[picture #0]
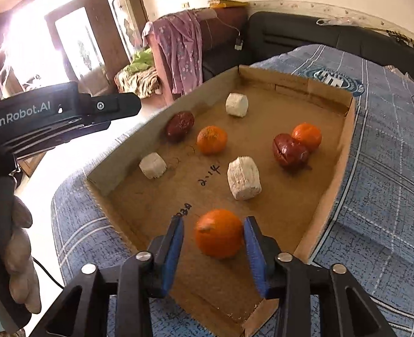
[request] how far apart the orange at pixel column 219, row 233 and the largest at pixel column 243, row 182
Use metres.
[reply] They're about 0.048 m apart.
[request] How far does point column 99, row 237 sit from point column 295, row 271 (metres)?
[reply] Looks like 0.166 m.
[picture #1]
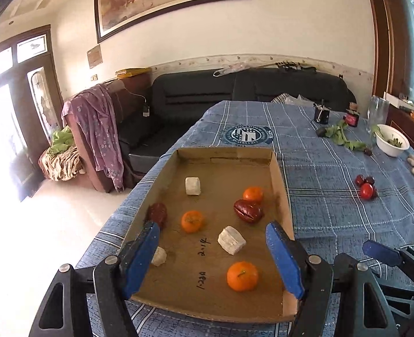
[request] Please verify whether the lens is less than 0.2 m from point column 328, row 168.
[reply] no
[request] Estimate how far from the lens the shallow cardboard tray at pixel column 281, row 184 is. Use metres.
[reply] The depth is 0.264 m.
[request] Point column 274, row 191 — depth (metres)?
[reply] The camera is 0.291 m from point column 274, row 191.
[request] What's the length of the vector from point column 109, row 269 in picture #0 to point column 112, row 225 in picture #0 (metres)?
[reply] Roughly 0.066 m.
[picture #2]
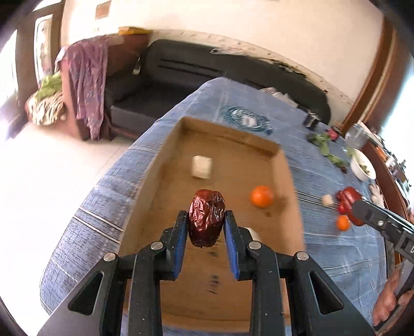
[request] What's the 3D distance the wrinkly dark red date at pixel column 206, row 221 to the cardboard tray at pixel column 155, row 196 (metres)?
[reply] Just about 0.119 m.
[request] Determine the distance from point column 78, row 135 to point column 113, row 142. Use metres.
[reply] roughly 0.393 m
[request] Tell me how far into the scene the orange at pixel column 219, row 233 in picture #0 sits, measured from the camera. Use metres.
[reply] The orange at pixel column 219, row 233 in picture #0 sits about 0.114 m away.
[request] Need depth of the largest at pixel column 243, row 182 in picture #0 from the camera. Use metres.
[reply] The depth is 0.144 m.
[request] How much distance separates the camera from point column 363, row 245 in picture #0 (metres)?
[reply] Around 0.107 m.
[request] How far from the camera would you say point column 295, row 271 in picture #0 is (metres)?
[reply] I'd estimate 0.062 m.
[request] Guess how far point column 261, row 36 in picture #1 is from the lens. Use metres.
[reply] Its depth is about 1.193 m.
